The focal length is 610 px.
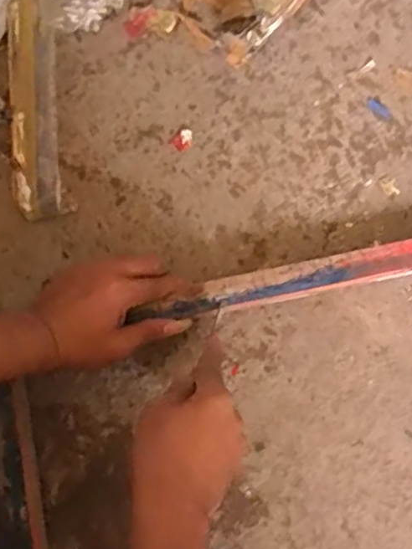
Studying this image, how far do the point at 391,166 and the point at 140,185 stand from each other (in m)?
0.254

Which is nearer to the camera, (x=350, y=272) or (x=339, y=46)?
(x=350, y=272)

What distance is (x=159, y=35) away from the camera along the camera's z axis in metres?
0.648

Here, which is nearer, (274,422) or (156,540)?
(156,540)

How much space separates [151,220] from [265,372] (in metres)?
0.189

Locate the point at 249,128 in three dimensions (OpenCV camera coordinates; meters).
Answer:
(0.046, -0.149, 0.625)

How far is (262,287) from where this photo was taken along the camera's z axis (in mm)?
561

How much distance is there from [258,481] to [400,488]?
0.430 feet

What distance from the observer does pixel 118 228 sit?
620 millimetres

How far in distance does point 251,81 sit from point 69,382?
351 millimetres

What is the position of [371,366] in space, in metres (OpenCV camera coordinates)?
(0.159, 0.088, 0.576)

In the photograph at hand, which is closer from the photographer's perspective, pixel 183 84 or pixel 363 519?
pixel 363 519

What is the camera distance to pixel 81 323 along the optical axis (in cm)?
52.1

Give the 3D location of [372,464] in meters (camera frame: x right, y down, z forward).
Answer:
(0.155, 0.176, 0.558)

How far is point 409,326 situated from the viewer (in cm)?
57.7

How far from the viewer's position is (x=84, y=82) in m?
0.647

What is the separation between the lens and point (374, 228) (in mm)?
597

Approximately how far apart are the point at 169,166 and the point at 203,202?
0.050 m

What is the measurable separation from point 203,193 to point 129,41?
183 mm

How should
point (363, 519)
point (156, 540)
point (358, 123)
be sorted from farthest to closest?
point (358, 123)
point (363, 519)
point (156, 540)

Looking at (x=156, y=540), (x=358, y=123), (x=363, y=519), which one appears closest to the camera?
(x=156, y=540)

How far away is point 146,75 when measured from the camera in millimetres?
645

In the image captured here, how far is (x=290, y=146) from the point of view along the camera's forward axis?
2.029 ft
